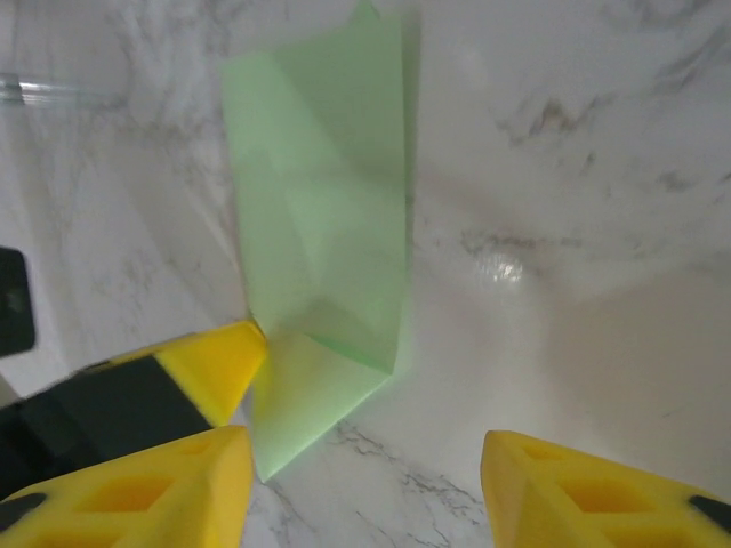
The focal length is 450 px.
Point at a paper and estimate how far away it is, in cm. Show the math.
Location: (326, 228)
Edges: (320, 34), (320, 436)
Size in pixels = 436 − 34 = 402 px
Actual size ≈ 14.8 cm
Depth = focal length × actual size ÷ size in pixels = 450 × 14.8 ÷ 402 = 16.6 cm
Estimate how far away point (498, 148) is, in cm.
10.4
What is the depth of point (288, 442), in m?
0.20
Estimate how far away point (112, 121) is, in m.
0.32
